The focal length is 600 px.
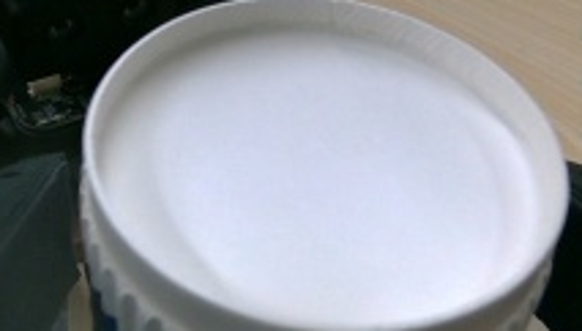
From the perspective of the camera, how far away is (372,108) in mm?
85

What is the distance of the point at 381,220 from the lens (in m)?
0.062

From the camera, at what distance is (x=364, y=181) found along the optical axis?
0.243 feet

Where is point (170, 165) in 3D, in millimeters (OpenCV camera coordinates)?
(-15, 0, 75)

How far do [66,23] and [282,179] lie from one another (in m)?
0.092

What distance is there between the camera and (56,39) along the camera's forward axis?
14.3 centimetres

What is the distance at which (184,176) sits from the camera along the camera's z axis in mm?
75

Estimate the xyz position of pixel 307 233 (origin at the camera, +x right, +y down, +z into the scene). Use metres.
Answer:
(0.002, 0.008, 0.069)

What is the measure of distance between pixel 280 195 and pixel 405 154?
0.016m

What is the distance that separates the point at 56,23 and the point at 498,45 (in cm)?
30.7

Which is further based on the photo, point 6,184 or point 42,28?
point 42,28

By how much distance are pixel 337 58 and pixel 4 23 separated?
9.0 cm

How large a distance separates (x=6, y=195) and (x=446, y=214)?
5.6 centimetres

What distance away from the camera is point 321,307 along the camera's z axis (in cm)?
6.5

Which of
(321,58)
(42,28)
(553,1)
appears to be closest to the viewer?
(321,58)

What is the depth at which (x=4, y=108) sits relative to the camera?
0.147 meters

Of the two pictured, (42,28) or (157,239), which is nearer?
(157,239)

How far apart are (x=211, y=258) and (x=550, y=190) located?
0.038 m

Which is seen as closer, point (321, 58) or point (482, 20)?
point (321, 58)

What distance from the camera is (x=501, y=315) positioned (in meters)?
0.060

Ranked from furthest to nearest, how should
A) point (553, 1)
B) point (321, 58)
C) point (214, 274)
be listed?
1. point (553, 1)
2. point (321, 58)
3. point (214, 274)

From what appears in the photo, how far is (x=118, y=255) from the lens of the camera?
2.65 inches

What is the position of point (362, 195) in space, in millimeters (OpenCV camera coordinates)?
(8, 3, 67)
